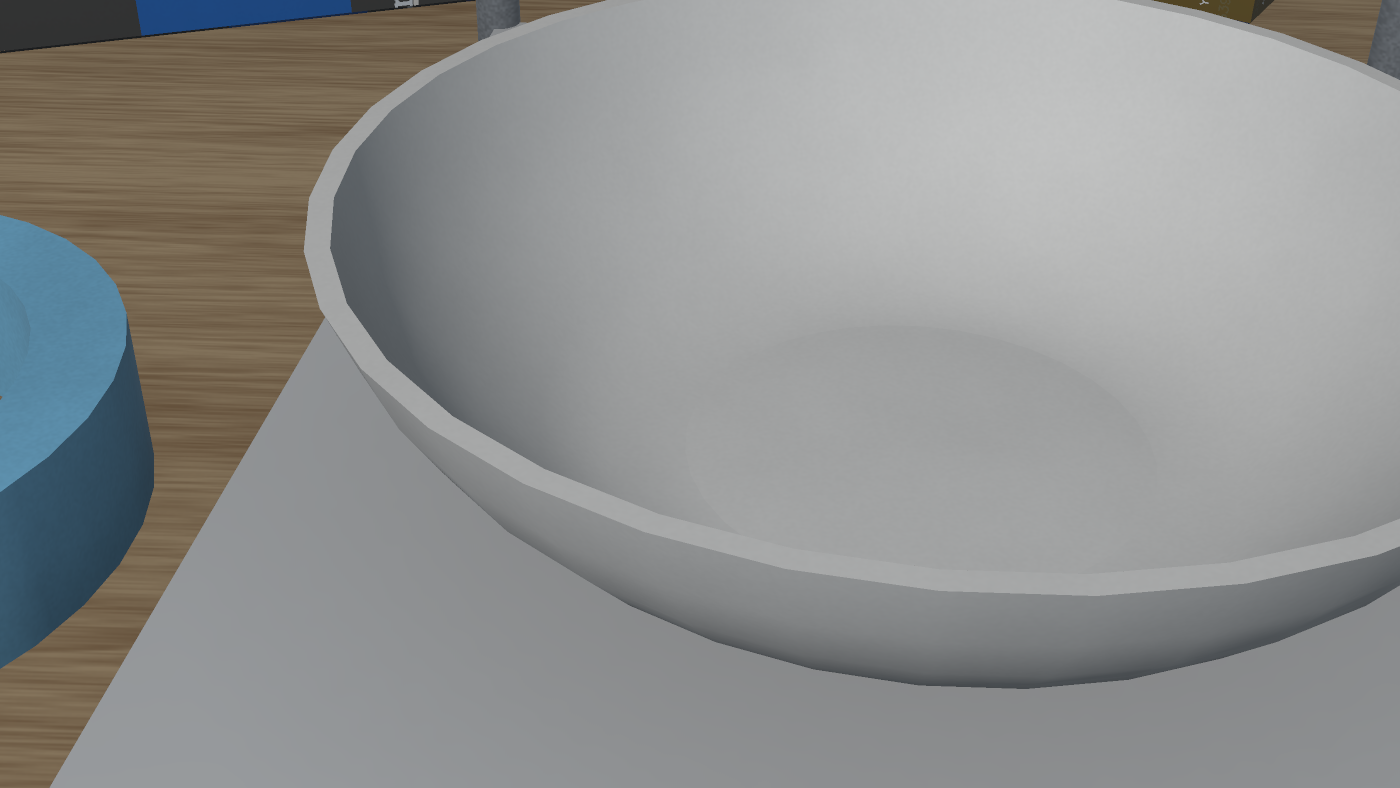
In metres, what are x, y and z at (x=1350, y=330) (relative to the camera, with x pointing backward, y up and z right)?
(-0.238, 0.009, 0.089)

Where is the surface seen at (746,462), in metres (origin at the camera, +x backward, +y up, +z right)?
(-0.234, -0.009, 0.006)

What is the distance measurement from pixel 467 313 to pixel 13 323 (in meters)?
0.073

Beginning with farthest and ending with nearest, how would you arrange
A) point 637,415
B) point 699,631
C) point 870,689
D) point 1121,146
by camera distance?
point 1121,146 > point 637,415 > point 870,689 > point 699,631

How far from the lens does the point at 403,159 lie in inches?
9.25

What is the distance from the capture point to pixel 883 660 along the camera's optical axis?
6.59 inches

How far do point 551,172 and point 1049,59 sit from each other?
8.2 cm

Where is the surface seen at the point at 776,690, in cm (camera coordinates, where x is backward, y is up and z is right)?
(-20.3, -3.5, 0.9)

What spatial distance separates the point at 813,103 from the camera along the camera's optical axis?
28.1 cm

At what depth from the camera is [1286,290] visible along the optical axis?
0.250 m

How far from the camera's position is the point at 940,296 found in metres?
0.271

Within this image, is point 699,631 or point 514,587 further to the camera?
point 514,587

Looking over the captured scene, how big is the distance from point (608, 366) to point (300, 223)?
97 mm

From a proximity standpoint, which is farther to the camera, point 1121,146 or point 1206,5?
point 1206,5

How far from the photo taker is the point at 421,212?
0.773 ft

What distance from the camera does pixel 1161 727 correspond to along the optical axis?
0.199 metres

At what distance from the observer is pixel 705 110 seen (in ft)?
0.904

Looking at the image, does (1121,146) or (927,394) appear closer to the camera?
(927,394)

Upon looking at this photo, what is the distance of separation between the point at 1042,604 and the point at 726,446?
0.292 ft

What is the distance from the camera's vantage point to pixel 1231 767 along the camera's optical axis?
19.4 centimetres

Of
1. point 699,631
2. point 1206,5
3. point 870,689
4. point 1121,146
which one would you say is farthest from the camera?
point 1206,5

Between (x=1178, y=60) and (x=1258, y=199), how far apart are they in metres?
0.026

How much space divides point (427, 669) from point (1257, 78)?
151 mm
